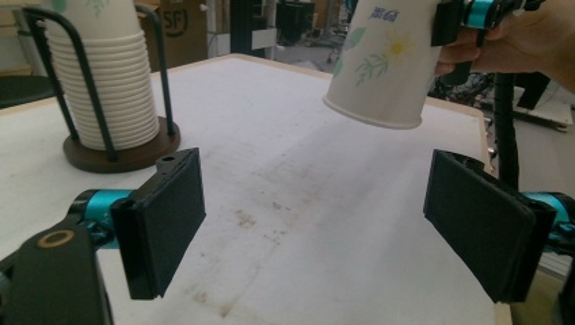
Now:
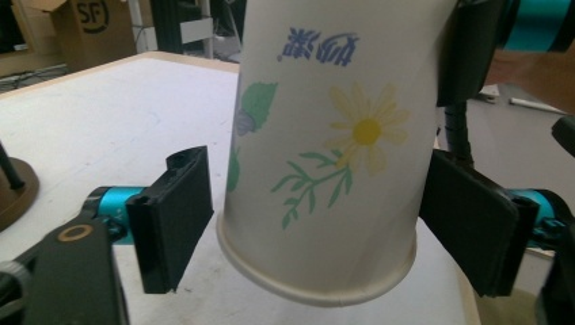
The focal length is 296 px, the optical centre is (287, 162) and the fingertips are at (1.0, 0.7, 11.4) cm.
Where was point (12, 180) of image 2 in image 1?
[170, 128]
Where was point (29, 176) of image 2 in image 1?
[176, 129]
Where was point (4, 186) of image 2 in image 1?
[164, 132]
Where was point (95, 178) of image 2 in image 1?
[215, 137]
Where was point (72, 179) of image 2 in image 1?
[199, 136]
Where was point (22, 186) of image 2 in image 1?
[174, 134]
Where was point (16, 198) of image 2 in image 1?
[172, 141]
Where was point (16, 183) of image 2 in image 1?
[171, 131]
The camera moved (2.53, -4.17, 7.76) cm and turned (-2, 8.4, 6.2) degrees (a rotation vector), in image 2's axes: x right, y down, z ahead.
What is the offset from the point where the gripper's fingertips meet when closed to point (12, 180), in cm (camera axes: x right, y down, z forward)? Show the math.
Same point in image 1: (170, 128)
Lens distortion: small
With the camera's turn undone = (170, 128) rotated by (2, -8.4, -6.2) degrees = (112, 131)
Shift in x = 112 - 12 = 100 px
Pixels from centre = 112 - 287 = -175 px
Depth = (focal length × move right - pixels from centre × move ahead) / shift = (296 × 2.53 - (-175) × 7.76) / 100 = (748.88 - (-1358)) / 100 = 2106.88 / 100 = 21.1 cm
Right of the camera ≈ -19.8 cm
Down from the camera ≈ 1.3 cm
Offset = (right, down, depth) - fingertips = (-19.8, 1.3, 21.1) - (1.0, 0.7, 11.4) = (-20.8, 0.6, 9.7) cm
Would closing now pinch that exact spot? no
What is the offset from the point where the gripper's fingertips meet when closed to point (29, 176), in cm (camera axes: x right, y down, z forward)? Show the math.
Same point in image 1: (176, 129)
Lens distortion: small
With the camera's turn undone = (176, 129) rotated by (2, -8.4, -6.2) degrees = (119, 131)
Shift in x = 119 - 29 = 90 px
Pixels from centre = 119 - 287 = -168 px
Depth = (focal length × move right - pixels from centre × move ahead) / shift = (296 × 2.53 - (-168) × 7.76) / 90 = (748.88 - (-1303.68)) / 90 = 2052.56 / 90 = 22.8 cm
Right of the camera ≈ -20.2 cm
Down from the camera ≈ 1.1 cm
Offset = (right, down, depth) - fingertips = (-20.2, 1.1, 22.8) - (1.0, 0.7, 11.4) = (-21.2, 0.4, 11.4) cm
Would closing now pinch that exact spot? no
